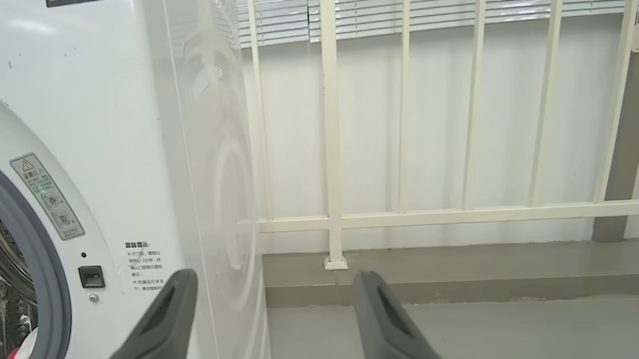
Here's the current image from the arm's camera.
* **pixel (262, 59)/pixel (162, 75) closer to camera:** pixel (162, 75)
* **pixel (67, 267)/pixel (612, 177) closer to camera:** pixel (67, 267)
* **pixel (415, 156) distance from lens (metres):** 1.2
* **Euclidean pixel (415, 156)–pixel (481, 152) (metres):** 0.2
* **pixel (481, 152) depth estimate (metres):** 1.2
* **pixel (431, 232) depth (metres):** 1.3
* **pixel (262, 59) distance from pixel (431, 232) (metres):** 0.7
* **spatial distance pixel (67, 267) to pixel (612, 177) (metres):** 1.4
